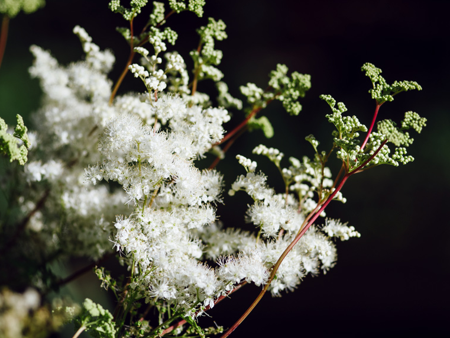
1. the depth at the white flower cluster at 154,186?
0.142 m
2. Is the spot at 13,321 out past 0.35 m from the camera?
nope
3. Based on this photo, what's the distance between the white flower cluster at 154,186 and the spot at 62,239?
0.049 m
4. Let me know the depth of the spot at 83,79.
0.179 m
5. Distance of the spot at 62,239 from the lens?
0.174 m
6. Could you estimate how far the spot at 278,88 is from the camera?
0.161 m
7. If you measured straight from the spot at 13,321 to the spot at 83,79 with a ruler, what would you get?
0.079 m
